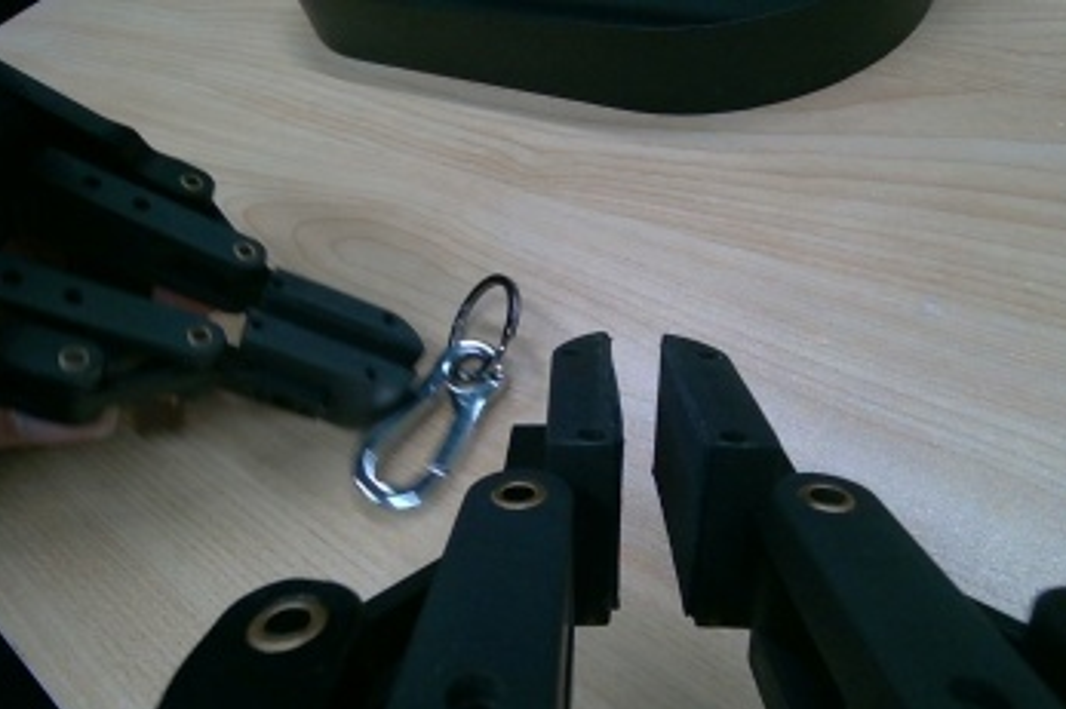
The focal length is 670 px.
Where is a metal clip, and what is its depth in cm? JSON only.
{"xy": [465, 375], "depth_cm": 17.7}
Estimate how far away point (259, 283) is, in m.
0.16
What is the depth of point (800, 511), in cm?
6.9
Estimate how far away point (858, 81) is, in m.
0.21
